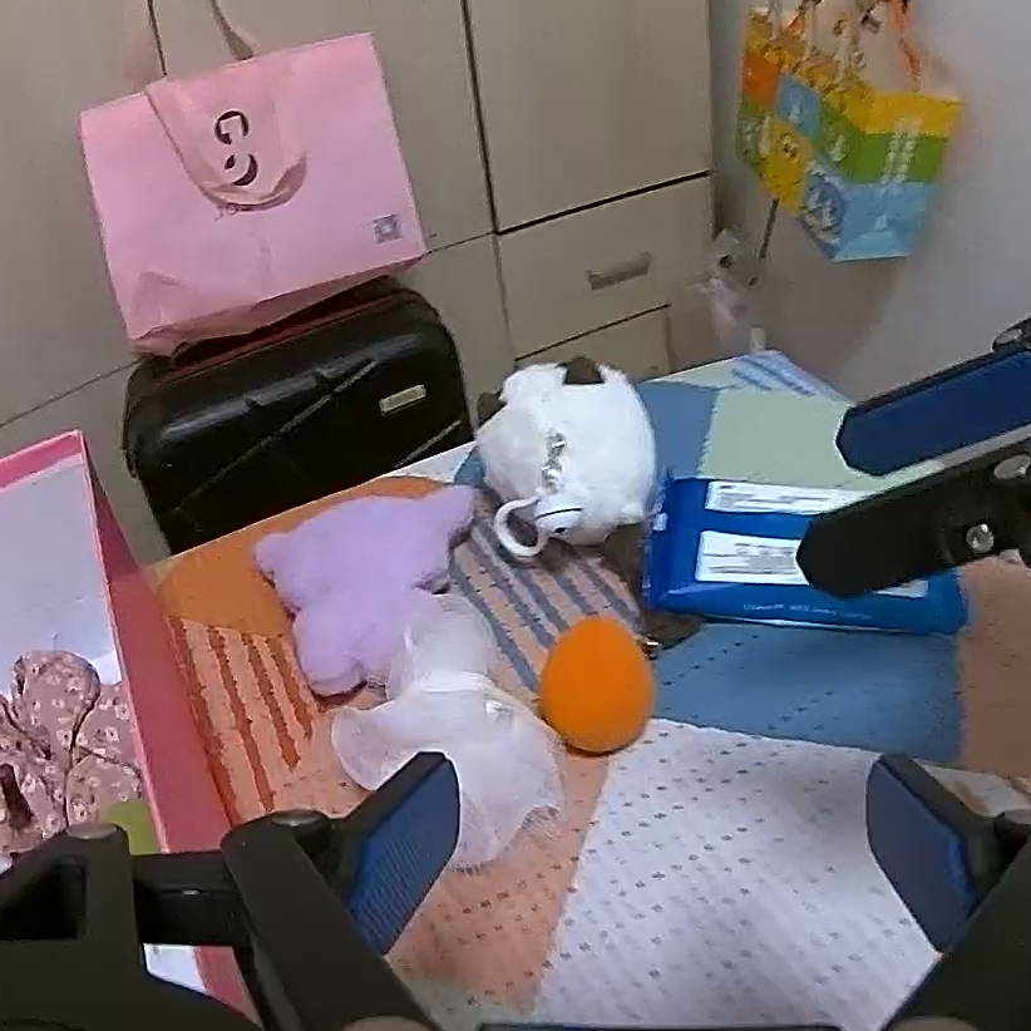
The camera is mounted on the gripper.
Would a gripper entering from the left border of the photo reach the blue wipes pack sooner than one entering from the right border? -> no
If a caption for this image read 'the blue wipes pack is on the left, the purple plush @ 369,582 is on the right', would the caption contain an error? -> yes
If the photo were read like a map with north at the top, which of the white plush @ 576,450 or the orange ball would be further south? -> the orange ball
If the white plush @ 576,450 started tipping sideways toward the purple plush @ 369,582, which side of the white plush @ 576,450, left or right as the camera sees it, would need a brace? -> left
